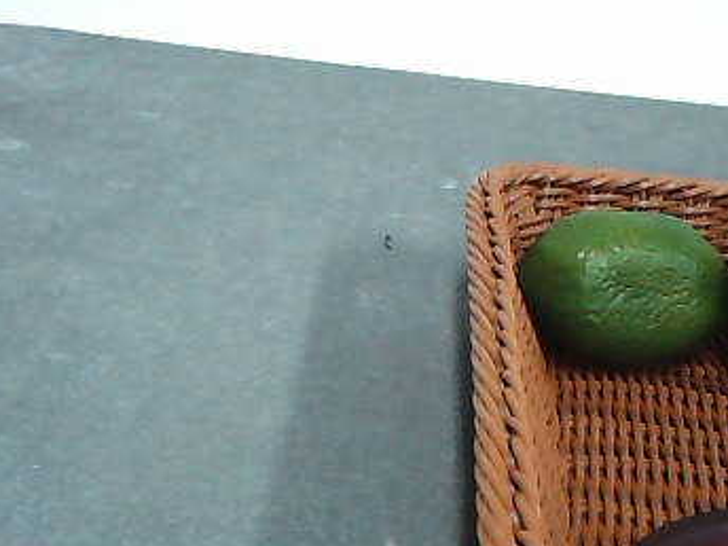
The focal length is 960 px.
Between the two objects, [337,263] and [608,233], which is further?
[337,263]

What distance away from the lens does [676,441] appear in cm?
33.0

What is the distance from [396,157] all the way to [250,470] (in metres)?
0.299

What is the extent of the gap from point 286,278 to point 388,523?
6.41 inches

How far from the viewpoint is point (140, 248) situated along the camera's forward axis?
448 mm

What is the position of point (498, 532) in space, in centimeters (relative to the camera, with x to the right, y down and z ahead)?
(3.0, 5.8, 20.8)

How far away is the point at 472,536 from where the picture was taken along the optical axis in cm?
29.5

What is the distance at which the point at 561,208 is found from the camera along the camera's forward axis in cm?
40.0

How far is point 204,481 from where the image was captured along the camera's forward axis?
12.17 inches

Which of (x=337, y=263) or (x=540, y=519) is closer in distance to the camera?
(x=540, y=519)

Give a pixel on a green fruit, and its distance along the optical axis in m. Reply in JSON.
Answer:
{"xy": [627, 284], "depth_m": 0.337}

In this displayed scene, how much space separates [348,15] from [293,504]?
1.629 feet

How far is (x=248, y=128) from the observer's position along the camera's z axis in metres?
0.601

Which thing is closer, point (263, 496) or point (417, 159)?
point (263, 496)

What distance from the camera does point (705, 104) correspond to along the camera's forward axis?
2.384 feet

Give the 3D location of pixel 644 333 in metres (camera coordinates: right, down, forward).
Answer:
(0.101, 0.022, 0.340)

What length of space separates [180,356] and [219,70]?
1.225 ft

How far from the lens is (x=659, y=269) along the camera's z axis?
0.339 meters
